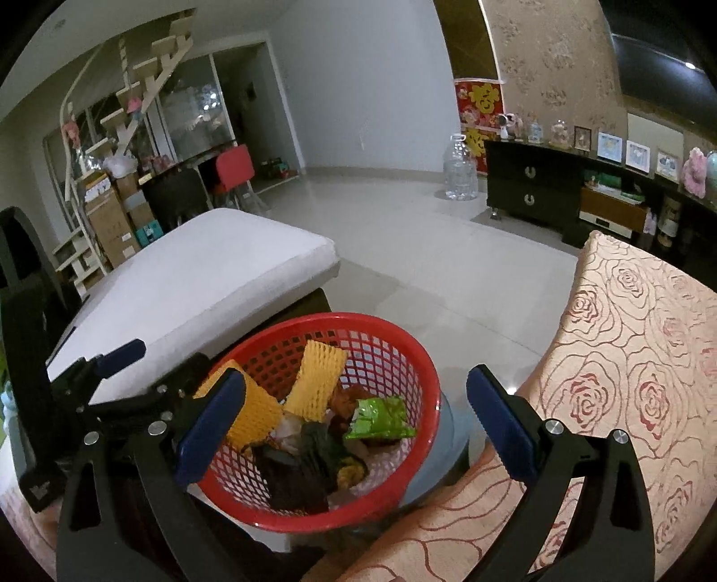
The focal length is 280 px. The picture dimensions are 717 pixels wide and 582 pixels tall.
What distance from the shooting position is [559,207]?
987 millimetres

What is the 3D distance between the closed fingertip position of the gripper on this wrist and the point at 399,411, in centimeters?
13.2

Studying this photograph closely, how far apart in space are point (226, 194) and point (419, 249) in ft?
6.315

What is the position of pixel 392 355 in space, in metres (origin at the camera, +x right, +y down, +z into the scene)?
(0.033, 0.055, 0.247)

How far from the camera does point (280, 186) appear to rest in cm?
318.5

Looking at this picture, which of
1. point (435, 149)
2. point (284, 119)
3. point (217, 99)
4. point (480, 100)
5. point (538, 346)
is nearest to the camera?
point (538, 346)

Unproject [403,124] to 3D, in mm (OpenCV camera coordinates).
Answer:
(380, -1396, 1927)

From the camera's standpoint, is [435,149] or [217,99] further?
[217,99]

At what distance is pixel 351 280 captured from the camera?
1177 mm

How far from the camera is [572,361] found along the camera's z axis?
22.1 cm

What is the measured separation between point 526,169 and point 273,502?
1.427 meters

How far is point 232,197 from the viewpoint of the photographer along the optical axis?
233.4cm

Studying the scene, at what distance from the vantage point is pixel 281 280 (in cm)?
47.1

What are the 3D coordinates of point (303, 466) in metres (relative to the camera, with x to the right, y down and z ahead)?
(-0.042, 0.133, 0.183)

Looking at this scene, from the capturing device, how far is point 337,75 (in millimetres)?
2060

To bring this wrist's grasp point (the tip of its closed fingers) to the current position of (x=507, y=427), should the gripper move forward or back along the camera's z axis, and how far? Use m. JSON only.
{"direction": "back", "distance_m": 0.056}

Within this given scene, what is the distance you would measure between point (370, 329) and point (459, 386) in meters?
0.520

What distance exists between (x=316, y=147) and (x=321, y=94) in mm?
723

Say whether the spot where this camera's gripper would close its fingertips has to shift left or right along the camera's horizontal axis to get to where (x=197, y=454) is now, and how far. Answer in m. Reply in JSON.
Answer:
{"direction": "left", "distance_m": 0.050}

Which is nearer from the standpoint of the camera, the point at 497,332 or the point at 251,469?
the point at 251,469

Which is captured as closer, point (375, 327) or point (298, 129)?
point (375, 327)

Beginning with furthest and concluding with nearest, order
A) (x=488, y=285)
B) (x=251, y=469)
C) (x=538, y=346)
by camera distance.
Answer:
(x=488, y=285)
(x=538, y=346)
(x=251, y=469)

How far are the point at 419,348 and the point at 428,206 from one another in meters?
1.614

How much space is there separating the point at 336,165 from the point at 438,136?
4.814 ft

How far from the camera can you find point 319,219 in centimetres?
187.6

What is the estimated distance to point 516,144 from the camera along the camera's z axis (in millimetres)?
986

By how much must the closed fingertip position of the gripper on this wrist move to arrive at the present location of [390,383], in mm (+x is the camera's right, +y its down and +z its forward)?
(34, 54, 140)
